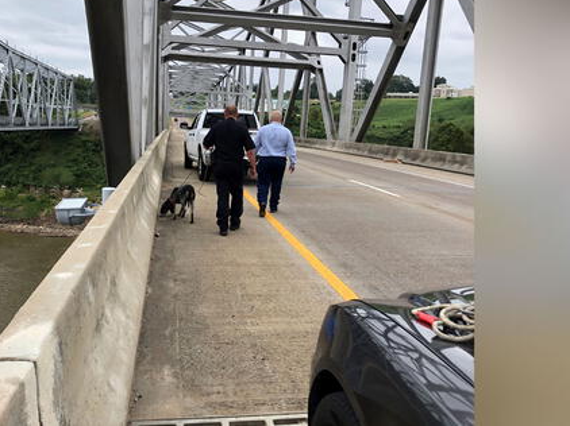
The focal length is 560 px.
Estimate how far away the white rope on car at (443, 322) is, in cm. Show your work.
Edges: (411, 313), (474, 311)
Real size ≈ 24.1 cm
Size in the image = √((474 - 411)² + (313 - 311)²) = 63 px
Depth = focal length × real size / size in the image = 560 × 24.1 / 63 = 214.2 cm
